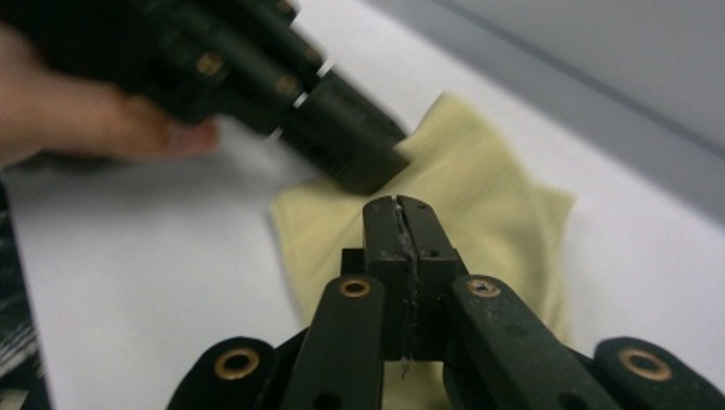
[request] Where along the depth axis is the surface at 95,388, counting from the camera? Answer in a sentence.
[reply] I'd say 0.120 metres.
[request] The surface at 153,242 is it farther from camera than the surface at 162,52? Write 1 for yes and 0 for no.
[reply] 1
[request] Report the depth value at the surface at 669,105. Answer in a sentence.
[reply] I'd say 0.142 metres.
